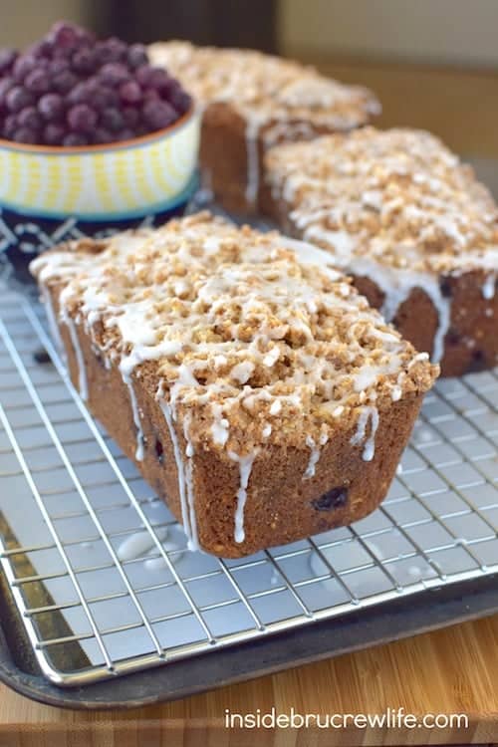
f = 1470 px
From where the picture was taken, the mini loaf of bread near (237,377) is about 45.3 cm away.
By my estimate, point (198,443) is 44.1 cm from the camera.
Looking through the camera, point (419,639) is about 45.6 cm away.
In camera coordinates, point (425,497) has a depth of 49.6 cm.
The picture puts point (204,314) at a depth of 47.8 cm.
